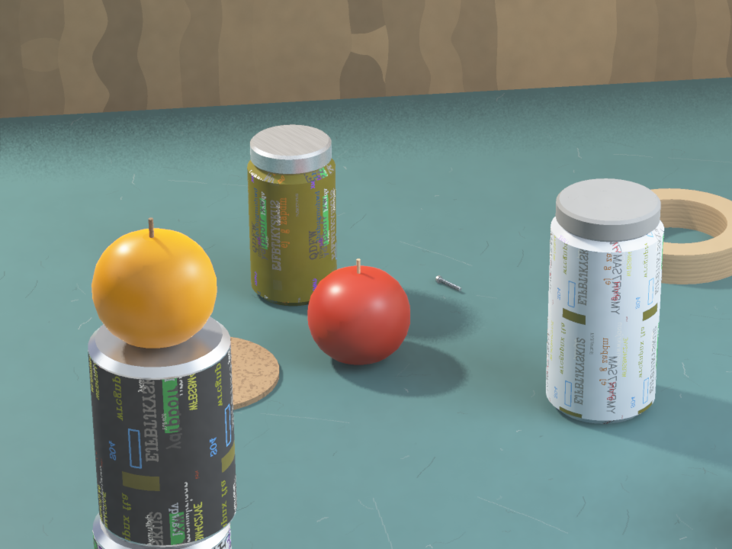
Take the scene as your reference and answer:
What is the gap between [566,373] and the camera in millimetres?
1591

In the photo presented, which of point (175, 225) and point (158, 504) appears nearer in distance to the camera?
point (158, 504)

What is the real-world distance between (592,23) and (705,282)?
38.3cm

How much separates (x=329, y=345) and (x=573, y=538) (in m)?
0.25

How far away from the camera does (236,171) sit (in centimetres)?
196.2

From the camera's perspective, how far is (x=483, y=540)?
4.858ft

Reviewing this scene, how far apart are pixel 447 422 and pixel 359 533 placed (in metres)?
0.14

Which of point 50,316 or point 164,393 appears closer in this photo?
point 164,393

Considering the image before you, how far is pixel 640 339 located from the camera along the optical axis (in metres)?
1.57

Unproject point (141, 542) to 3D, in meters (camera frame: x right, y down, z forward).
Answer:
(-0.118, 0.141, 1.274)

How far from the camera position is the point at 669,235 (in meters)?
1.85

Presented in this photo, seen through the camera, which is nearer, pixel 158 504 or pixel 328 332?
pixel 158 504

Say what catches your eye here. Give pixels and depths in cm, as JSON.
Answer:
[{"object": "can", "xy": [164, 438], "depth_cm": 124.2}]

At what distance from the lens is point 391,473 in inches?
61.03

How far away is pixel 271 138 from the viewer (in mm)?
1725

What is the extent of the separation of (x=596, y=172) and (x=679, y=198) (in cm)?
11.6

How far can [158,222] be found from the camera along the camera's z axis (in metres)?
1.88

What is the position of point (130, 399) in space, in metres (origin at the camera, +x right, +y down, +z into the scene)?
(-0.120, 0.064, 1.235)
